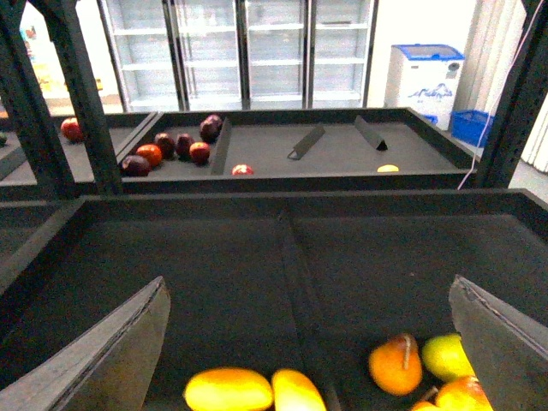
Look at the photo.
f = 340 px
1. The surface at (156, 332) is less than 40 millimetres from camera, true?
no
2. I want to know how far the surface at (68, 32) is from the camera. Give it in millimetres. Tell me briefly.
About 721 millimetres from the camera.
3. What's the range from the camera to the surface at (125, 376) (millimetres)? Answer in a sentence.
It's 77 millimetres away.
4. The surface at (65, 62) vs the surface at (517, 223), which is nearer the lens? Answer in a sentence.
The nearer one is the surface at (65, 62).
